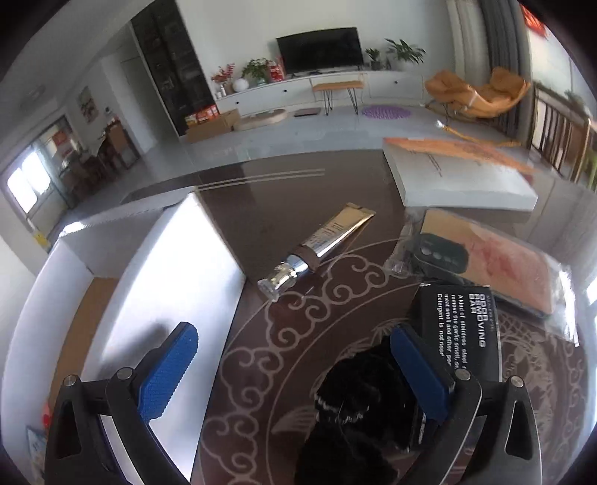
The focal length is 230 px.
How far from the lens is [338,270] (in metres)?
0.21

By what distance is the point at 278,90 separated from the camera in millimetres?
2162

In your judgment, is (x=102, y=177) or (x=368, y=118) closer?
(x=368, y=118)

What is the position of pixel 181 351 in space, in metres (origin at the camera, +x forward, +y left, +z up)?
(0.093, 0.053, -0.043)

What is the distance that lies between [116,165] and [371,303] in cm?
489.7

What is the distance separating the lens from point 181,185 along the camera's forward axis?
0.43 meters

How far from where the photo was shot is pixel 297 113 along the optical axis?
2209mm

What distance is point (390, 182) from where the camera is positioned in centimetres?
27.4

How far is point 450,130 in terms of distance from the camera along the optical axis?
1.35m

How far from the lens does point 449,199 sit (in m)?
0.22

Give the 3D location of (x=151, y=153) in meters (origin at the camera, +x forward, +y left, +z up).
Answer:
(3.302, 2.589, 1.939)

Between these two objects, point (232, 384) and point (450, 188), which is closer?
point (232, 384)

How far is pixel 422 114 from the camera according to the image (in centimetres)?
167.5

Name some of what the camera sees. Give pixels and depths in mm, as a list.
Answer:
- glossy dark table (284, 209): 288 mm

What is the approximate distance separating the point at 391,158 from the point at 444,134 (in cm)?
176.8

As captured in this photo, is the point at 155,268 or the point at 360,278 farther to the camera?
the point at 360,278

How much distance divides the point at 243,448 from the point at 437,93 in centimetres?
212.1

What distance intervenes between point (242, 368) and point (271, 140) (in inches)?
83.38
